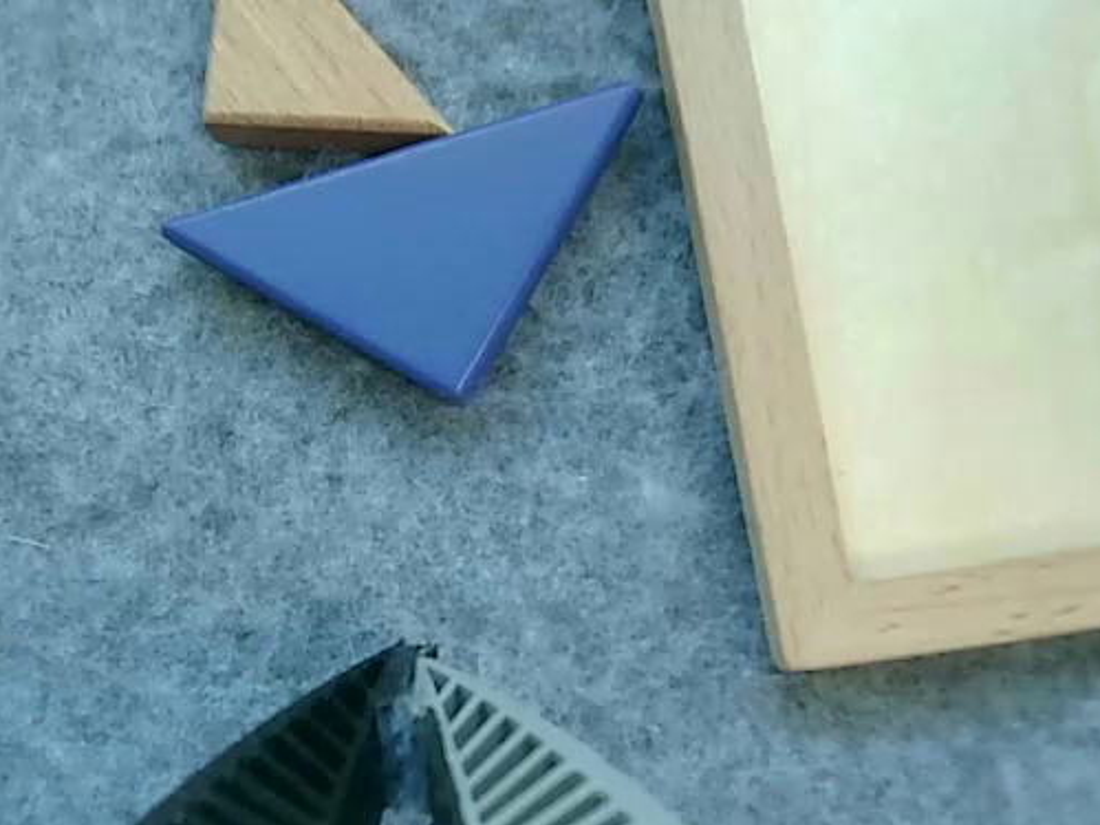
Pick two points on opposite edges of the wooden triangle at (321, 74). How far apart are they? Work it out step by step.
Actual span ~ 2.7 cm
Edges: (205, 70), (409, 78)
Apparent span = sqrt((409 - 205)**2 + (78 - 70)**2) = 204 px
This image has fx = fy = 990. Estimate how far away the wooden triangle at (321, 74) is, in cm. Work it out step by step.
Depth = focal length * actual span / apparent span = 990 * 2.7 / 204 = 13.1 cm
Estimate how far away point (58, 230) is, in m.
0.143
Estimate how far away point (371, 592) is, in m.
0.135
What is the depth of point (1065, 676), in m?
0.124
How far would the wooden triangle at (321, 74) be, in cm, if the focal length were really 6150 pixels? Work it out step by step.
Depth = focal length * actual span / apparent span = 6150 * 2.7 / 204 = 81.4 cm
